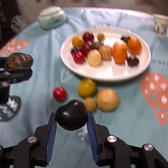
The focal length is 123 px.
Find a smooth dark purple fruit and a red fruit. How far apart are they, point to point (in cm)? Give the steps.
Smooth dark purple fruit: pixel (71, 117), depth: about 11.1 cm
Red fruit: pixel (59, 93), depth: about 26.1 cm
Offset across the image: about 2.9 cm
Depth offset = 26.1 - 11.1 = 15.0 cm
Straight-line distance = sqrt(offset across the image^2 + depth offset^2) = sqrt(2.9^2 + 15.0^2) = 15.3 cm
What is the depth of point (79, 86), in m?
0.259
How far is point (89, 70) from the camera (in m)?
0.308
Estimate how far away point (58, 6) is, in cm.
116.7
